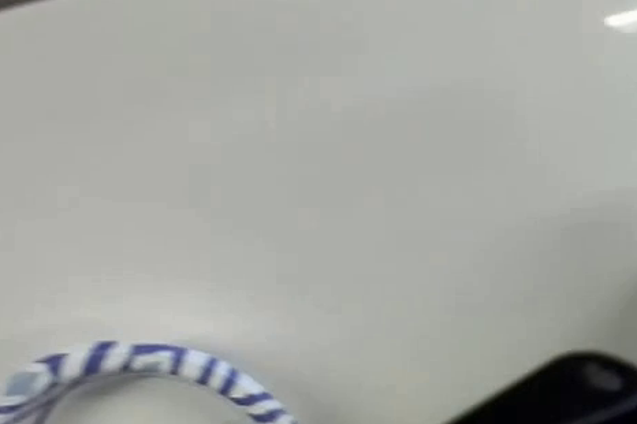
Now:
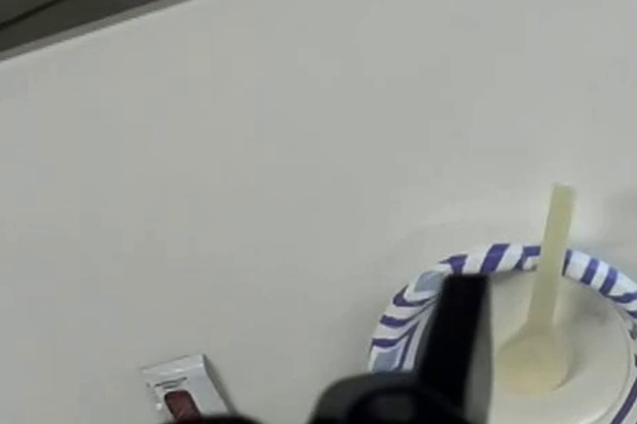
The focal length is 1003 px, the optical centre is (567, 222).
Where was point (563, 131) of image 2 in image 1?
[177, 228]
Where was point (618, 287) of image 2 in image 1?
[240, 389]
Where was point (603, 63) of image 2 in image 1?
[216, 157]
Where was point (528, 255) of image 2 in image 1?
[137, 353]
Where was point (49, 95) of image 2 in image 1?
out of view
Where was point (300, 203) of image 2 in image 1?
out of view
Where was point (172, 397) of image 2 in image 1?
out of view
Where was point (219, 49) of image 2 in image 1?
out of view
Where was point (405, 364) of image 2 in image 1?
out of view
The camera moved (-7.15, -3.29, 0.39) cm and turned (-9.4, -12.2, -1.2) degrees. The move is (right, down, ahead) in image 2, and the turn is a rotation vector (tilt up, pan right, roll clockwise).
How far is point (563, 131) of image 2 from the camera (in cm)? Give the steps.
Same point in image 1: (177, 228)
Lens distortion: small
With the camera's turn undone = (177, 228) rotated by (9.4, 12.2, 1.2) degrees = (406, 60)
Parallax in x = 406 - 563 = -157 px
Pixels from centre = 406 - 567 = -161 px
Depth = (focal length * move right - pixels from centre * move ahead) / parallax = (1003 * (-7.15) - (-161) * 0.39) / (-157) = (-7171.45 - (-62.79)) / (-157) = -7108.66 / (-157) = 45.3 cm
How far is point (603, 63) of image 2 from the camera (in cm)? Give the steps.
Same point in image 1: (216, 157)
Lens distortion: small
With the camera's turn undone = (216, 157) rotated by (9.4, 12.2, 1.2) degrees = (440, -10)
Parallax in x = 440 - 603 = -163 px
Pixels from centre = 440 - 567 = -127 px
Depth = (focal length * move right - pixels from centre * move ahead) / parallax = (1003 * (-7.15) - (-127) * 0.39) / (-163) = (-7171.45 - (-49.53)) / (-163) = -7121.92 / (-163) = 43.7 cm
